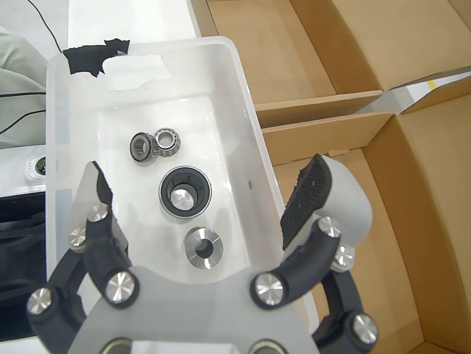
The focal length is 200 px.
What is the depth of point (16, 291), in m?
0.44
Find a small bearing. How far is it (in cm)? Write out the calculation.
Location: (169, 142)
Edges: (163, 128), (172, 155)
Size in pixels = sqrt((172 - 163)**2 + (155 - 128)**2) = 28 px
Physical size ~ 3.8 cm
Distance = focal length * physical size / size in pixels = 200 * 3.8 / 28 = 27.1 cm
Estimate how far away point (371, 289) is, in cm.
23.5
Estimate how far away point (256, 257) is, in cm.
23.0
